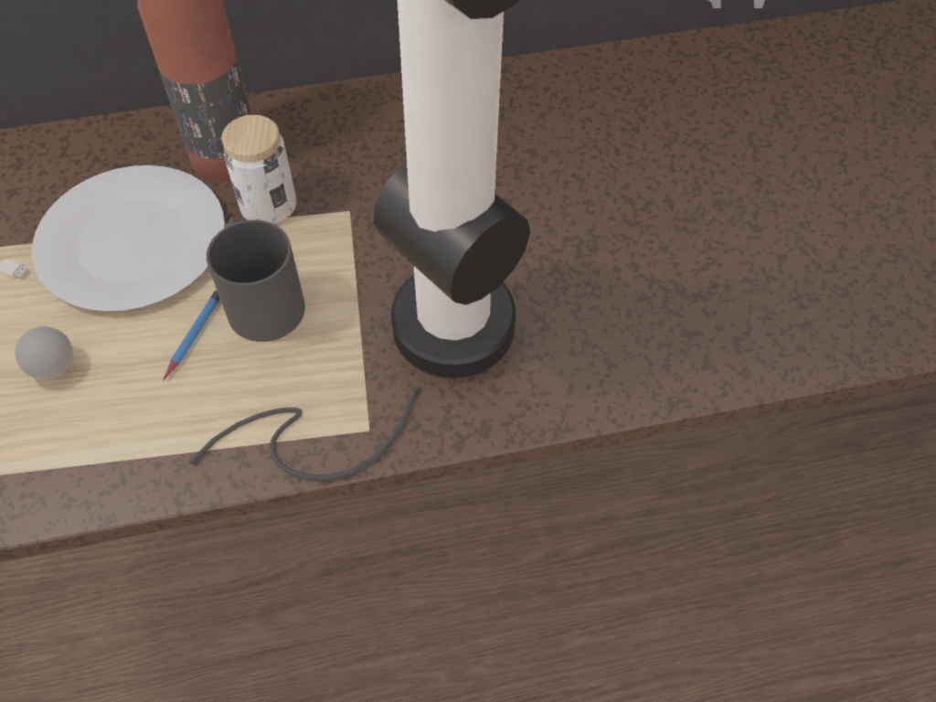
(1) What distance is the jar located at x=259, y=168 from the camera at?
(A) 1.060 m
(B) 3.871 m
(C) 2.026 m
(D) 7.395 m
Solution: (A)
(2) Estimate how far the plug located at x=13, y=268 lies from the jar located at x=259, y=168 in the physical scene.
(A) 0.313 m
(B) 0.588 m
Solution: (A)
(3) Is the plate located at x=126, y=238 less than 2.8 m from the camera?
(A) Yes
(B) No
Solution: (A)
(4) What is the distance between the camera and the pen located at x=193, y=333?
(A) 1.047 m
(B) 2.172 m
(C) 9.350 m
(D) 4.507 m
Solution: (A)
(5) Depth of the plug located at x=13, y=268 from the viewer?
(A) 2.118 m
(B) 0.294 m
(C) 1.097 m
(D) 0.568 m
Solution: (C)
